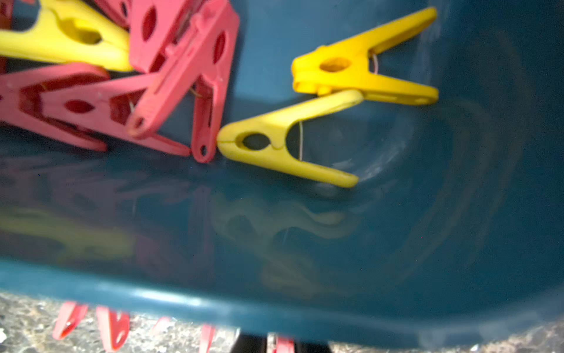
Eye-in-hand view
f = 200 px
Q1. Distance the end effector must still advance to draw even with the red clothespin near (95,107)? (Unit: centimetres) Use a full sentence.
A1. To be level with the red clothespin near (95,107), the gripper must still advance 2 centimetres.

Q2. How far must the end effector travel sideways and vertically to aim directly at the yellow clothespin near (330,70)? (Unit: centimetres) Use a full sentence.
A2. The in-plane displacement between the gripper axis and the yellow clothespin near (330,70) amounts to 2 centimetres right and 9 centimetres up.

Q3. On which side, left or right, of the fingers is the red clothespin near (95,107)? Use a full sentence.
A3. The lateral correction needed for the red clothespin near (95,107) is to the left.

Q4. What is the up/down distance the TCP must travel in the tool frame to align with the red clothespin near (95,107)? (Unit: centimetres) Use a full sentence.
A4. The up/down offset of the red clothespin near (95,107) from the tool axis, in the gripper frame, is 8 centimetres up.

Q5. Quick one: depth of the yellow clothespin near (330,70)? (Unit: centimetres) Use a full sentence.
A5. Relative to the camera, the yellow clothespin near (330,70) sits at a depth of 8 centimetres.

